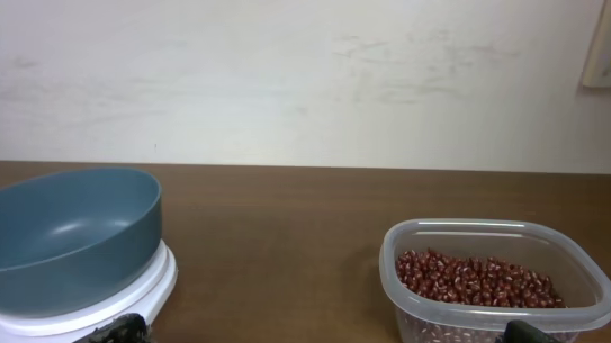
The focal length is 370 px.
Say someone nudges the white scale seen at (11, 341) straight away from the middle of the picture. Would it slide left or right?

left

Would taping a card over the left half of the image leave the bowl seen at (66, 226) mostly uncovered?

no

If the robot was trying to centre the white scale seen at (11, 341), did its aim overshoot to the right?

yes

